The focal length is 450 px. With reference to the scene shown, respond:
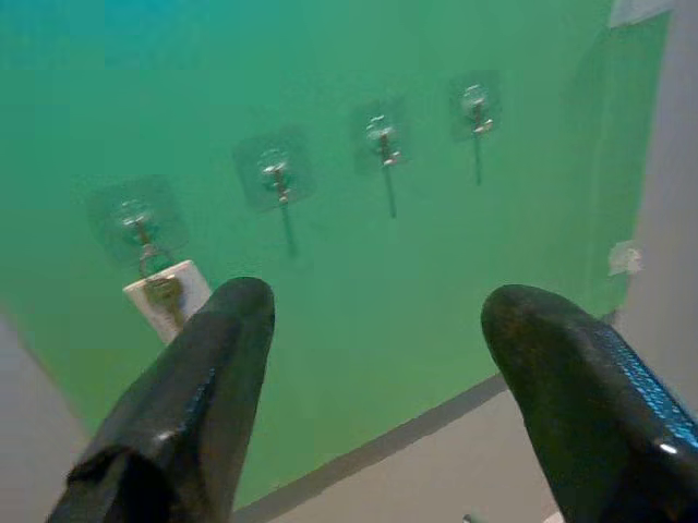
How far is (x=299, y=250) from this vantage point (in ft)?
1.137

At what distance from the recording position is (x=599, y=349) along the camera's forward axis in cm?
6.9

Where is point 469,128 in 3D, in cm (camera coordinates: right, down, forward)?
(9.9, -11.2, 37.6)

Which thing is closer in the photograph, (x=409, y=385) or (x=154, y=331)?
(x=154, y=331)

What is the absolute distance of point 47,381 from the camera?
12.11 inches

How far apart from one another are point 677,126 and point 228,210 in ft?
1.669

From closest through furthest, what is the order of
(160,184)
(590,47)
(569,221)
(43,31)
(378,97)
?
(43,31) → (160,184) → (378,97) → (590,47) → (569,221)

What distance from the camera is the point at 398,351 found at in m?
0.433

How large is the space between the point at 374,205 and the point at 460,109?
0.351ft

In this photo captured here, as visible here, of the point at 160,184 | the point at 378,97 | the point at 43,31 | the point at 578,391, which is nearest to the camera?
the point at 578,391

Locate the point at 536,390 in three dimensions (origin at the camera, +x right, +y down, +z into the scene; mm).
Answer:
(34, 24, 82)

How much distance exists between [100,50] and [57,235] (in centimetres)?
11.3

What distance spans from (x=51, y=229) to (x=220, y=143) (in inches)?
4.53

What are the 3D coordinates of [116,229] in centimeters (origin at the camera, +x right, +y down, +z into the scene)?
(-15.1, -2.0, 28.4)

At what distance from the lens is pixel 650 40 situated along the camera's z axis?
0.430m

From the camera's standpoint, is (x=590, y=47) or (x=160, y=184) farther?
(x=590, y=47)

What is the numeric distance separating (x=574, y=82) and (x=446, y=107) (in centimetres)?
14.3

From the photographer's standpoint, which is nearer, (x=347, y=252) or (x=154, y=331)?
(x=154, y=331)

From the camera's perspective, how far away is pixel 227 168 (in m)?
0.301

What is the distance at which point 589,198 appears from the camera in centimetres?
47.8

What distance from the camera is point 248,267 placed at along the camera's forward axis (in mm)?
332

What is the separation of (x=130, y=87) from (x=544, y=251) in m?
0.411

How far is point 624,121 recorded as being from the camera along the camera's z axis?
457 millimetres
